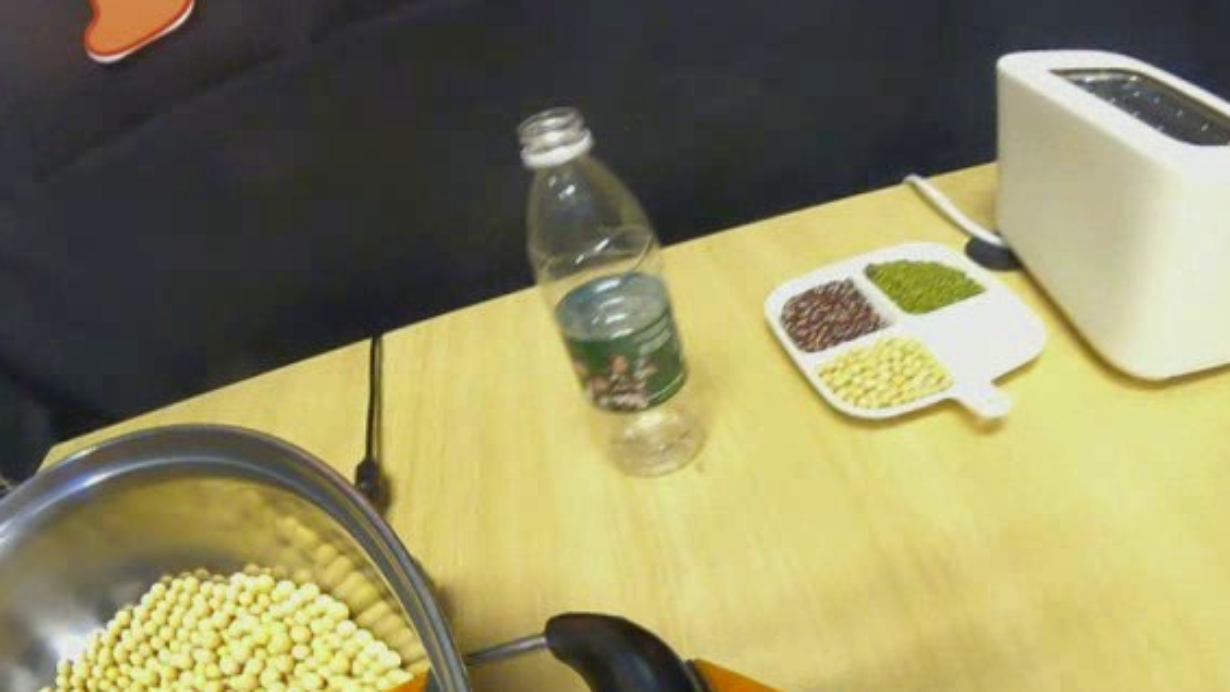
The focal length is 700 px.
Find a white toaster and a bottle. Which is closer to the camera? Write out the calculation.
White toaster: pixel (1111, 175), depth ~ 25.7 cm
Bottle: pixel (588, 229), depth ~ 28.9 cm
Comparison: 25.7 < 28.9
Closer to the camera: white toaster
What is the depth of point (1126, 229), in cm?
25.9
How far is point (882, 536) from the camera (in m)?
0.30
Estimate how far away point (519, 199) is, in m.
0.60
